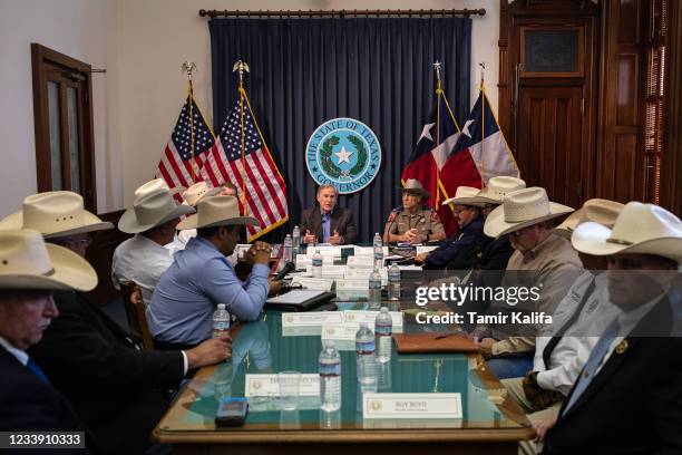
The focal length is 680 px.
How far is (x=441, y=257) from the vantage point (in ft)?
14.1

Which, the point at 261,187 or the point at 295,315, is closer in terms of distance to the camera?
the point at 295,315

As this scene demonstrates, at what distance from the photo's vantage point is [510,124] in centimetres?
694

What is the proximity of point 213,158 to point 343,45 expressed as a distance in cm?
174

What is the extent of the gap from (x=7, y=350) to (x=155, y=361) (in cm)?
76

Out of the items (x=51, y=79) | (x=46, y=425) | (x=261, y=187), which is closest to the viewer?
(x=46, y=425)

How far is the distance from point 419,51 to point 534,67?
1.16 metres

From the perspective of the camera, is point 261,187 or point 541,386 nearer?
point 541,386

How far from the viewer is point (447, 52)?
6.87 m

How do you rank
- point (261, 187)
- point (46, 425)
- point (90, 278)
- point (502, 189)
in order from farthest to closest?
point (261, 187), point (502, 189), point (90, 278), point (46, 425)

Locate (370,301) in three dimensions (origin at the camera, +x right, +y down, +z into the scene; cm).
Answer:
(14, 36, 331)

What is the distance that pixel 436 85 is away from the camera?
22.5ft

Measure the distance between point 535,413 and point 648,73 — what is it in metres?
4.74

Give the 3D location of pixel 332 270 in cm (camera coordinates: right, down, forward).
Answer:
(-5, 26, 417)

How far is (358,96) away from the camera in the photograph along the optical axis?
22.9 ft

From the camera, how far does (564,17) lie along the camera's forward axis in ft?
22.2

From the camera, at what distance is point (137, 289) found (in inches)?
111

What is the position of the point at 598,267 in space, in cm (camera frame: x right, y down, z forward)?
(91, 14, 242)

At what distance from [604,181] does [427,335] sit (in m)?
4.62

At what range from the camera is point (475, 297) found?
3.73m

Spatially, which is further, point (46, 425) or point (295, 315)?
point (295, 315)

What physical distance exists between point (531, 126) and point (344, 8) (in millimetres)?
2232

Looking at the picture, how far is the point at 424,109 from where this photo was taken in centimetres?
692
